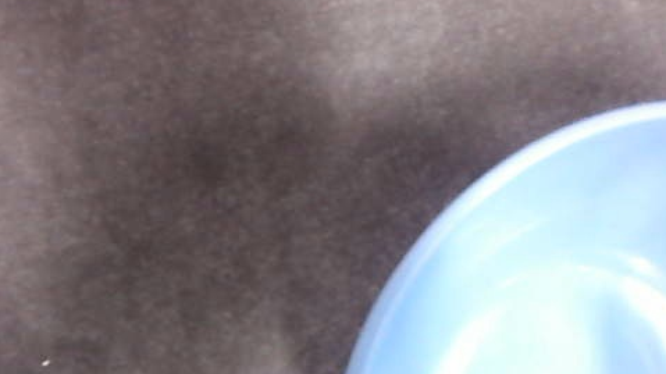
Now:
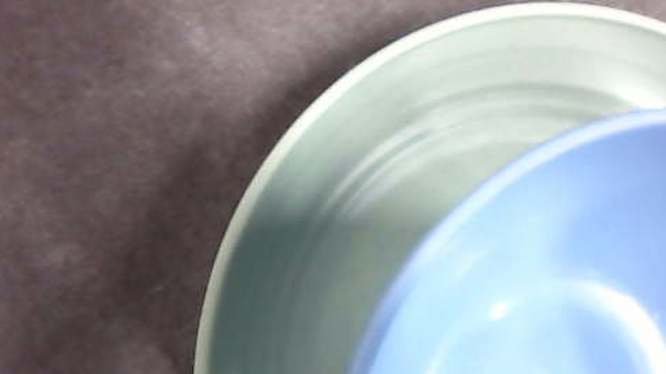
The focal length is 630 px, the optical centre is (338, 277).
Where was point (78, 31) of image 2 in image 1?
out of view
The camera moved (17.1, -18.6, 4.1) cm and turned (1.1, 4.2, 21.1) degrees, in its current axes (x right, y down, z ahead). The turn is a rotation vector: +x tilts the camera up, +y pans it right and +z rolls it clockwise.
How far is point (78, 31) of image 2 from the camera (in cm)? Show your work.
Same point in image 1: out of view, so can't triangulate
Depth by eye ≈ 17.2 cm
